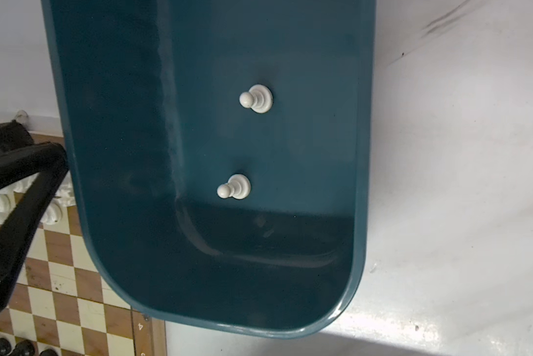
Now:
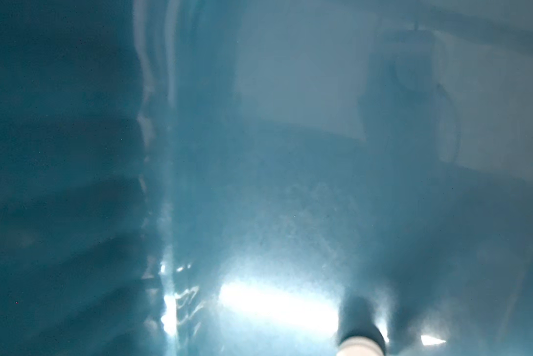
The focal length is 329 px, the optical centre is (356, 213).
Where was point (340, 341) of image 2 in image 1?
[251, 92]
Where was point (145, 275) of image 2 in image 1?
[161, 74]
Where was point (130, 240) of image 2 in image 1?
[153, 52]
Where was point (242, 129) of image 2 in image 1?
out of view
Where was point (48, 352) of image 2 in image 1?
[120, 78]
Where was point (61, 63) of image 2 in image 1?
out of view
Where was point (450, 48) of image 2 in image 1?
out of view
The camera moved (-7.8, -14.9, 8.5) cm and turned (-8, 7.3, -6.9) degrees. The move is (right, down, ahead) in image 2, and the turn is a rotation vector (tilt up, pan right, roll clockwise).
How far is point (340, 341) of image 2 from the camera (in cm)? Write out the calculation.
Match in image 1: (251, 92)
Lens distortion: small, but non-square pixels can throw off triangulation
Estimated depth ≈ 10.5 cm
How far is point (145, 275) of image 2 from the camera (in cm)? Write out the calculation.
Match in image 1: (161, 74)
Lens distortion: small, but non-square pixels can throw off triangulation
Estimated depth ≈ 10.1 cm
